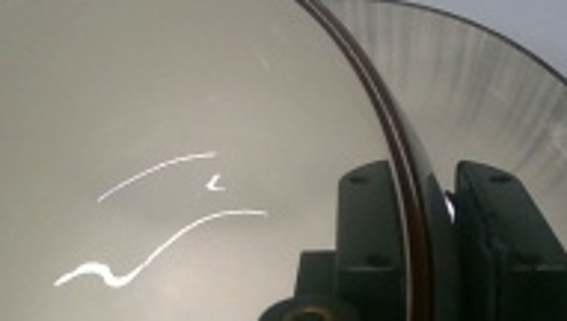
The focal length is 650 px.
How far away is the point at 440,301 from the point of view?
3.04 inches

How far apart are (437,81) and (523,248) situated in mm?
92

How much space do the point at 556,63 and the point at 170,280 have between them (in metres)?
0.122

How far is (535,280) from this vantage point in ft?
0.230

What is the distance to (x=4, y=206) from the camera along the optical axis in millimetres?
152

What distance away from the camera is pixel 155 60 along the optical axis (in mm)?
127

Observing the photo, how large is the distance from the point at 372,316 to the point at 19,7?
0.096m

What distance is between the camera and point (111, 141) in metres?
0.143

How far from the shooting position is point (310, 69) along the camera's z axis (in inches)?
4.31

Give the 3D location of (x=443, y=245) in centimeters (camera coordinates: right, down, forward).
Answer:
(2.1, 1.1, 8.3)

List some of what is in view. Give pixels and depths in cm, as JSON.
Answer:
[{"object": "plate", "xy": [541, 129], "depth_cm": 14.0}]

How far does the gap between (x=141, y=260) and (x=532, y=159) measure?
9.7 cm

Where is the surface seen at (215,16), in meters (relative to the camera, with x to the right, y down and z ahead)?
(-0.011, -0.025, 0.113)

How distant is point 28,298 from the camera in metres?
0.168

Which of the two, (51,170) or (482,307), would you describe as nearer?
(482,307)

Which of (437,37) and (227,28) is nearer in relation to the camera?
(227,28)

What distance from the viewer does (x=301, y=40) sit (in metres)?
0.104

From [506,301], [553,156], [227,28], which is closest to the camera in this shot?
[506,301]
